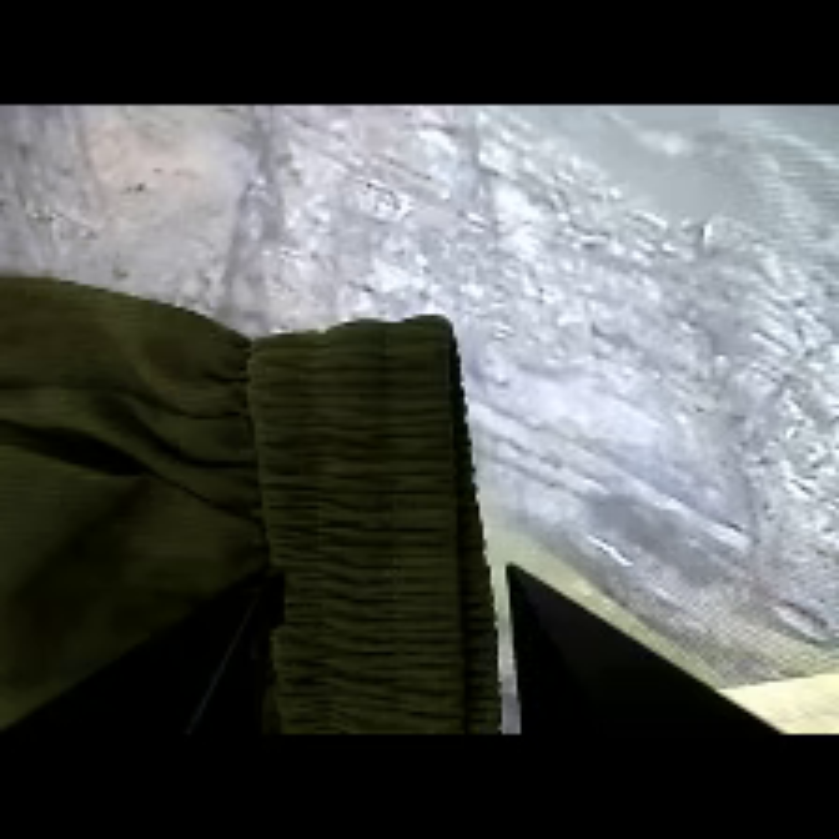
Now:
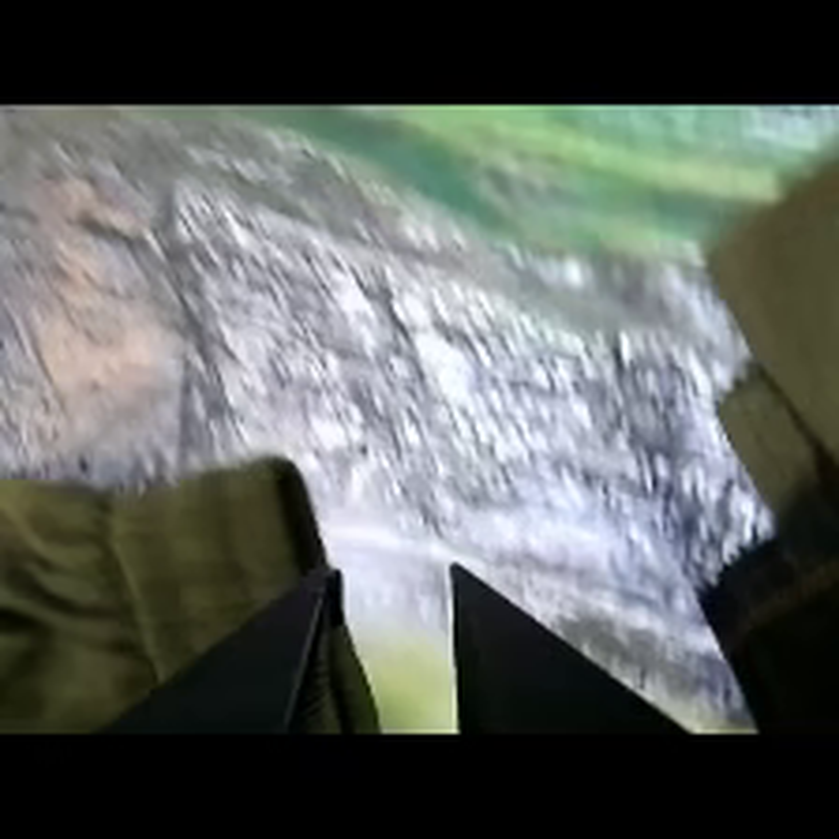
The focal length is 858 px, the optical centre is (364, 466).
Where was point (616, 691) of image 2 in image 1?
on the gripper
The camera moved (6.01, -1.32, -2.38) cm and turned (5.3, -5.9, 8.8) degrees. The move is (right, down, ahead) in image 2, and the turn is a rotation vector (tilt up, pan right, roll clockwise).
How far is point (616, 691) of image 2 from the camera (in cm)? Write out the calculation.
Same point in image 1: it moves with the camera, so can't triangulate
Estimated depth: about 11.4 cm
